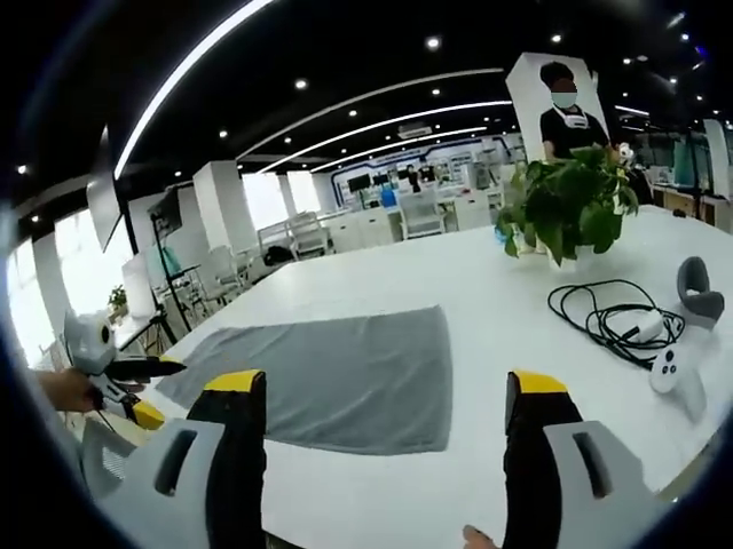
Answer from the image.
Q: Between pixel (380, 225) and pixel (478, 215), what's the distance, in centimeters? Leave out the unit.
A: 117
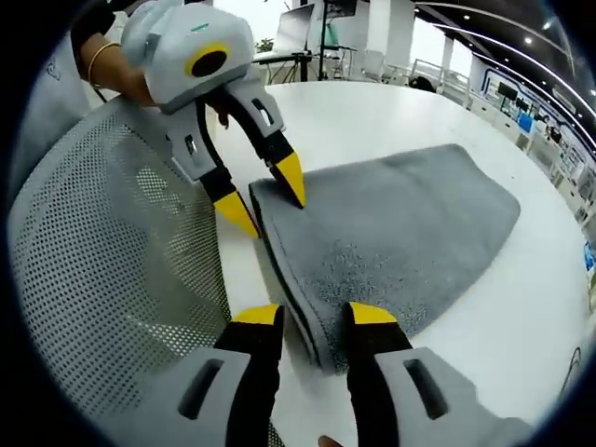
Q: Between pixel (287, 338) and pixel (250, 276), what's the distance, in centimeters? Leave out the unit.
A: 6
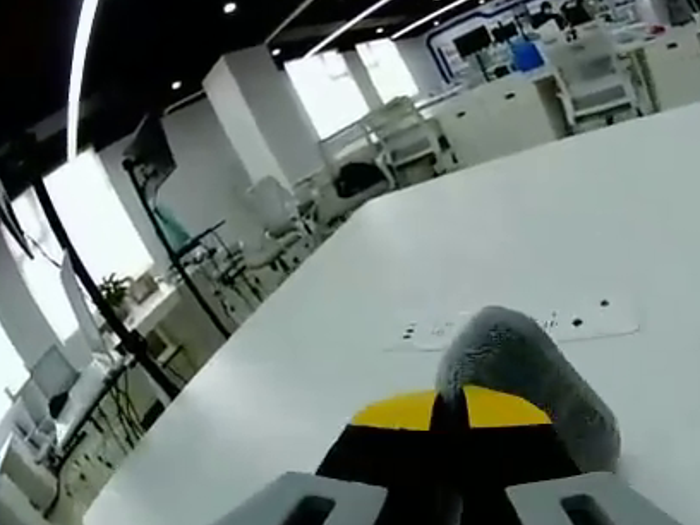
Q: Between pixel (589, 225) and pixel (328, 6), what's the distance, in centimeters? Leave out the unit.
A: 525
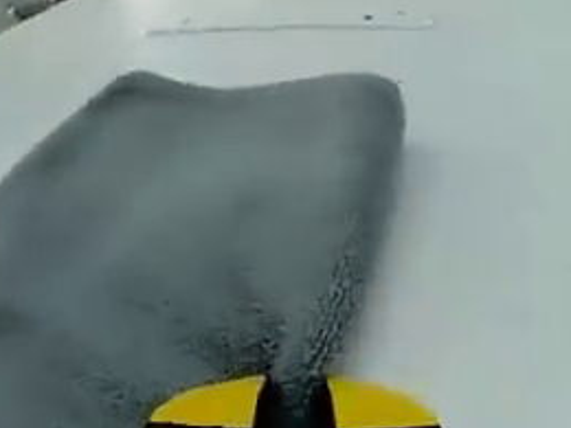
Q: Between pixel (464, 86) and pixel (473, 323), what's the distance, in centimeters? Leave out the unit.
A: 17
